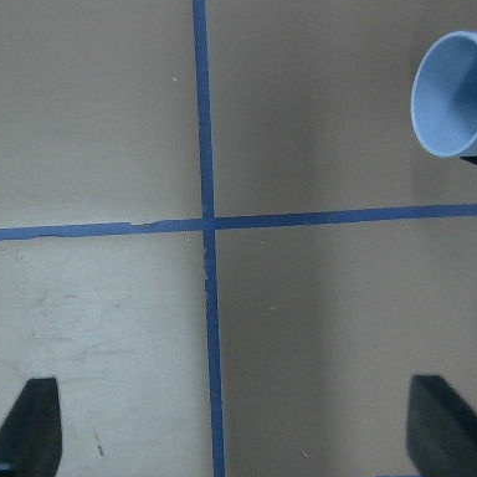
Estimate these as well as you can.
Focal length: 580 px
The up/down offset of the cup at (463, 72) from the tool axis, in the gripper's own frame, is 0.103 m up.
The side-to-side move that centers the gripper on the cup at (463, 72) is 0.154 m to the right.
